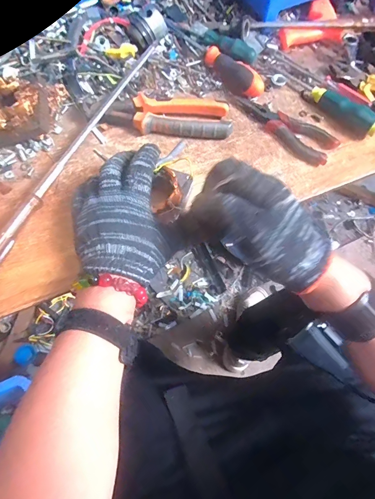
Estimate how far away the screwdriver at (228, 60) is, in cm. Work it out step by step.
Edges: (205, 32), (262, 94)
True size across the view ≈ 12.6 cm
Apparent size = √((262 - 205)² + (94 - 32)²) = 84 px
Focal length ≈ 300 px
Distance = focal length × true size / apparent size = 300 × 12.6 / 84 = 45.0 cm
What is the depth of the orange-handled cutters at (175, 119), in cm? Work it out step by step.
Edges: (105, 113), (232, 125)
True size across the view ≈ 17.3 cm
Apparent size = √((232 - 105)² + (125 - 113)²) = 128 px
Distance = focal length × true size / apparent size = 300 × 17.3 / 128 = 40.5 cm
